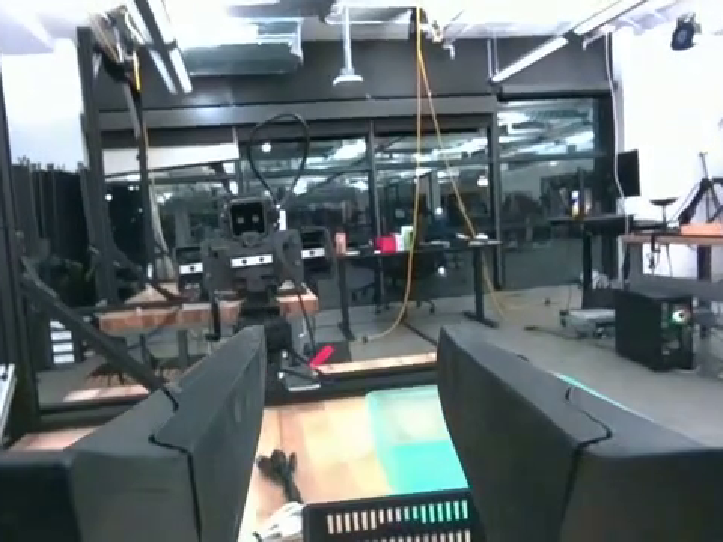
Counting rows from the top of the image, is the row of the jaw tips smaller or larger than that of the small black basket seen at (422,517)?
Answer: smaller
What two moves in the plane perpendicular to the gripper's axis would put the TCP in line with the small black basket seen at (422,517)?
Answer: 0.07 metres right / 0.27 metres down
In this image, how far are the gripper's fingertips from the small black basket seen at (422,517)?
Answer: about 0.34 metres
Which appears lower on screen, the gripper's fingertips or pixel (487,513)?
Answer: pixel (487,513)
